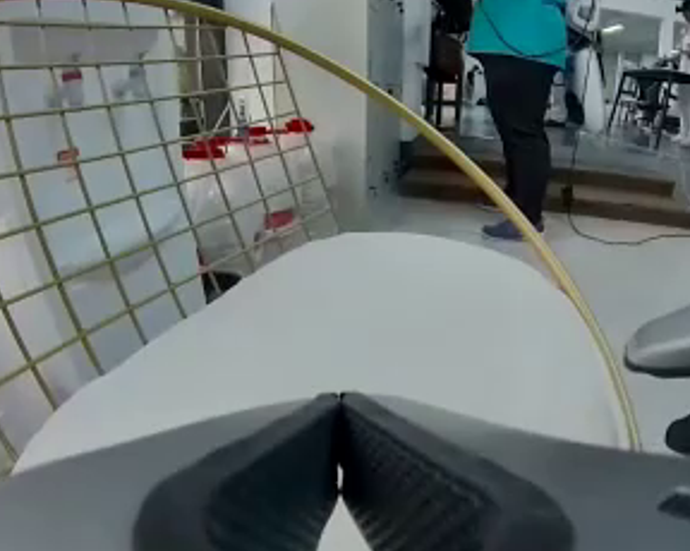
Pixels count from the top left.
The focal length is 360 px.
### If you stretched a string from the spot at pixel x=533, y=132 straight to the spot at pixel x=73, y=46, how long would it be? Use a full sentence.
The distance separating the spot at pixel x=533, y=132 and the spot at pixel x=73, y=46 is roughly 1.55 metres.

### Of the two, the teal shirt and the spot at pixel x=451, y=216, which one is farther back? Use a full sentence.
Of the two, the teal shirt and the spot at pixel x=451, y=216, the farther is the spot at pixel x=451, y=216.

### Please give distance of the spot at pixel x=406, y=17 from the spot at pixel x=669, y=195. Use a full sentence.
The estimated distance from the spot at pixel x=669, y=195 to the spot at pixel x=406, y=17 is 1.99 metres.

